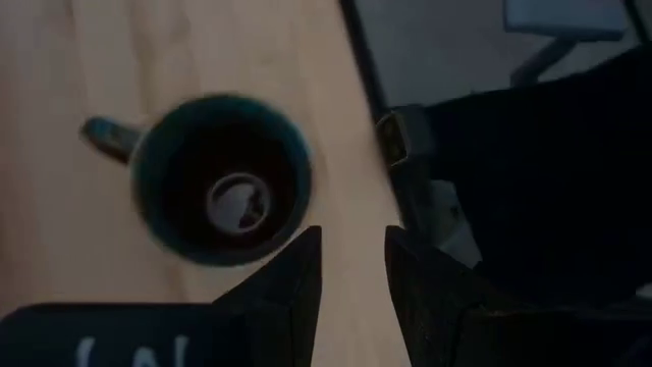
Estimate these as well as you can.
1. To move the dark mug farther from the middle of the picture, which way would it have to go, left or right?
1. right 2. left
2. left
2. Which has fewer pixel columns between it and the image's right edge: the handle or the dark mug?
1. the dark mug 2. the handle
1. the dark mug
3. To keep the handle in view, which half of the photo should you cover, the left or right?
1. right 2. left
1. right
